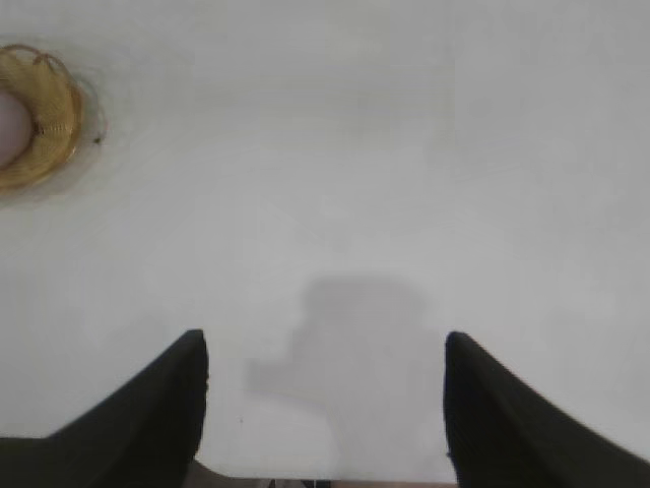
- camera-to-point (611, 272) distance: 0.362 m.
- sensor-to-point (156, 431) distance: 0.089 m.
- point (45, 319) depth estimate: 0.375 m.
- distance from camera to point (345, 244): 0.374 m.
